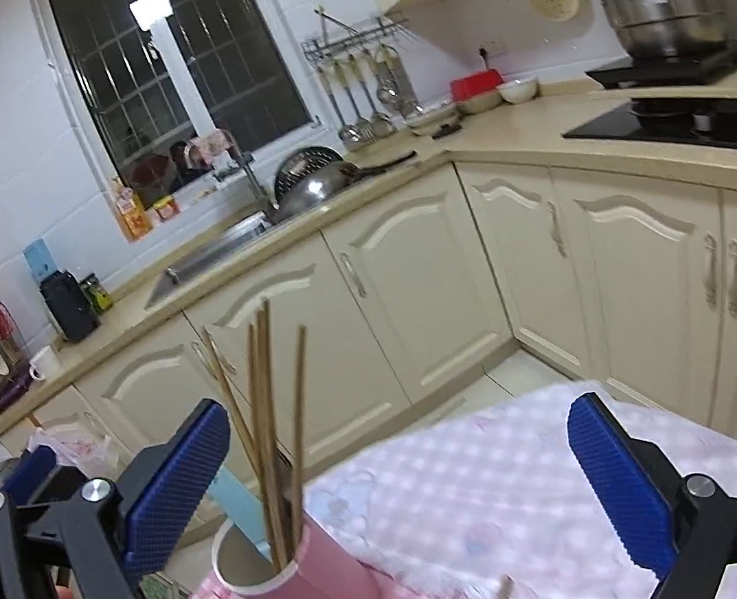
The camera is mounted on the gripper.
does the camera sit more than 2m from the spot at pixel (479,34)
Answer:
no
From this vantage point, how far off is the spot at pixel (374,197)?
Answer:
1.14m
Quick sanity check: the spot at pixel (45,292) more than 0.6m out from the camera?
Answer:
yes
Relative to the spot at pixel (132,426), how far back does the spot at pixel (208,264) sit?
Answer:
0.17m
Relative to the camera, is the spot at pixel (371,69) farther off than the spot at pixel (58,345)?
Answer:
yes
